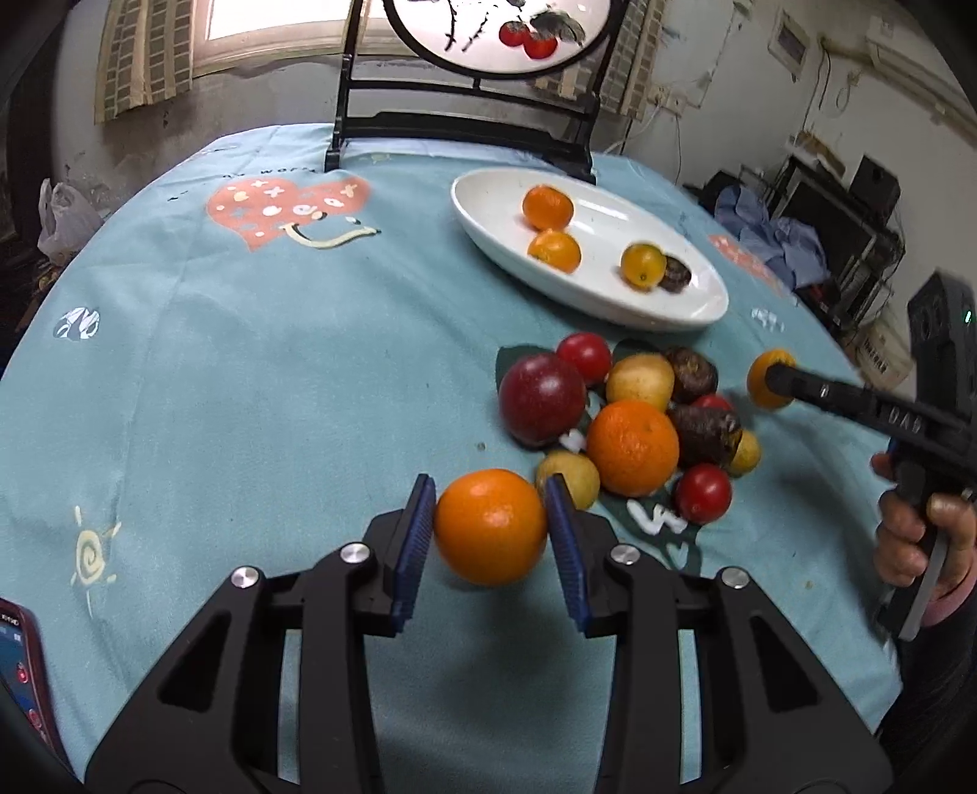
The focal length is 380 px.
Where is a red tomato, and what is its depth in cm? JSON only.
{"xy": [585, 351], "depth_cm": 19.0}
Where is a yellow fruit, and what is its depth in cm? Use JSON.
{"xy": [581, 475], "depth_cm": 14.2}
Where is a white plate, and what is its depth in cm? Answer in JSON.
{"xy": [486, 196], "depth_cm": 31.5}
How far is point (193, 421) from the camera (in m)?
0.132
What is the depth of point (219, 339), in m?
0.163
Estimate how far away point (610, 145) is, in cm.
99.7
